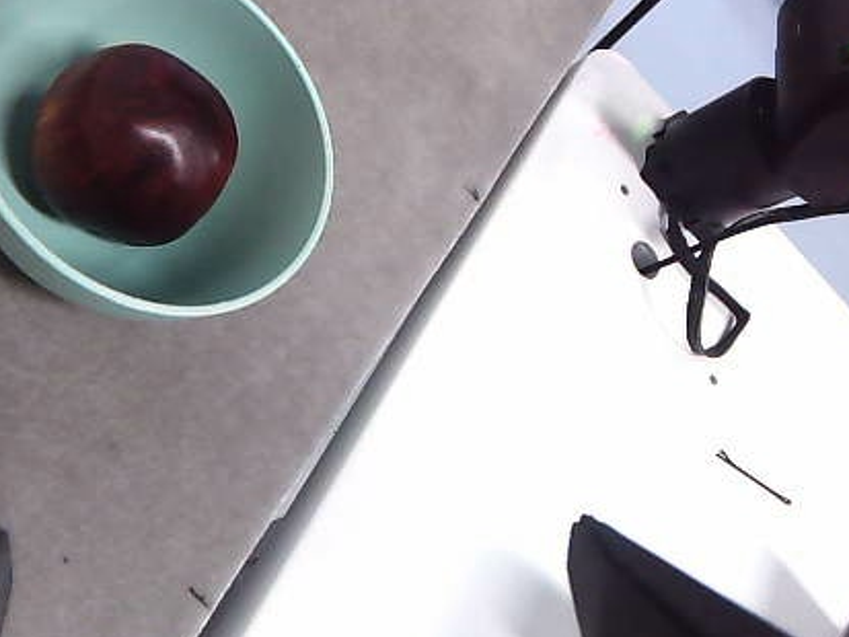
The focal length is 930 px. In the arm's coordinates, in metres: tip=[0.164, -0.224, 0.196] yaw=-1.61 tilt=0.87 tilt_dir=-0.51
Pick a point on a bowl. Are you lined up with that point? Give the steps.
Bowl: pixel (288, 136)
Spot straight below the gripper: (7, 635)
Error right in the image ≈ 0.066 m
Error up in the image ≈ 0.160 m
Image right, in the arm's axes = (cos(yaw), sin(yaw)) = (cos(-1.61), sin(-1.61)) = (-0.039, -0.999)
Image up, in the arm's axes = (-sin(yaw), cos(yaw)) = (0.999, -0.039)
Move = error right × image right + error up × image up = 0.066 × (-0.039, -0.999) + 0.160 × (0.999, -0.039) = (0.157, -0.072) m
Goal = tip + move = (0.164, -0.224) + (0.157, -0.072) = (0.321, -0.296) m
Length of the move = √(0.157² + (-0.072)²) = 0.173 m
Lined up (within 0.02 m)? 0.173 ≥ 0.02, so no
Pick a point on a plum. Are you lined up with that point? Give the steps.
Plum: pixel (136, 144)
Spot straight below the gripper: (7, 635)
Error right in the image ≈ 0.009 m
Error up in the image ≈ 0.130 m
Image right, in the arm's axes = (cos(yaw), sin(yaw)) = (cos(-1.61), sin(-1.61)) = (-0.039, -0.999)
Image up, in the arm's axes = (-sin(yaw), cos(yaw)) = (0.999, -0.039)
Move = error right × image right + error up × image up = 0.009 × (-0.039, -0.999) + 0.130 × (0.999, -0.039) = (0.130, -0.014) m
Goal = tip + move = (0.164, -0.224) + (0.130, -0.014) = (0.294, -0.238) m
Length of the move = √(0.130² + (-0.014)²) = 0.131 m
Lined up (within 0.02 m)? 0.131 ≥ 0.02, so no
